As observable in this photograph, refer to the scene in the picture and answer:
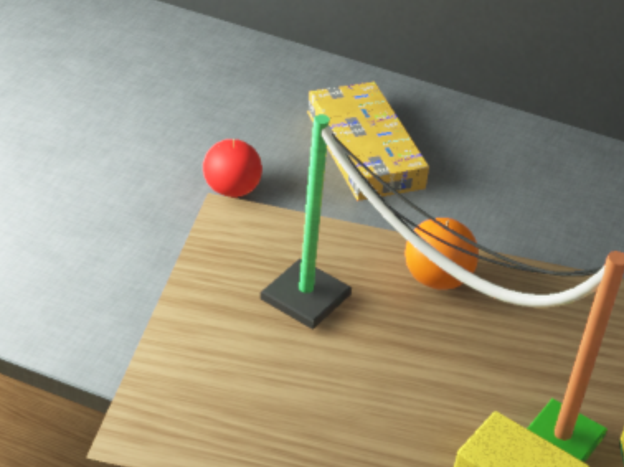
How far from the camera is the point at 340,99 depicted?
5.387 feet

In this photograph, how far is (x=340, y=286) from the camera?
4.655 ft

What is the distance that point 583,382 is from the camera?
1221 millimetres

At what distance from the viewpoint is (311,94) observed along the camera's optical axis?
1649 mm

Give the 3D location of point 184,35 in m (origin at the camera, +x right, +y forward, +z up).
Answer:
(-0.172, 1.786, 0.266)

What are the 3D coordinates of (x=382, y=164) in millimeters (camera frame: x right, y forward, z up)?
(83, 1552, 82)

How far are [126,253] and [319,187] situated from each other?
0.268m

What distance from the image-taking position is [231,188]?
1.507 m

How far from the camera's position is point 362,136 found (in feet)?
5.216

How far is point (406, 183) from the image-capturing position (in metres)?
1.561

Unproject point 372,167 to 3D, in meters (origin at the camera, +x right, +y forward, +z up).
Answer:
(0.071, 1.546, 0.077)

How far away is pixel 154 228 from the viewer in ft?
4.897

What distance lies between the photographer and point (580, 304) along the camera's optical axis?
1445mm
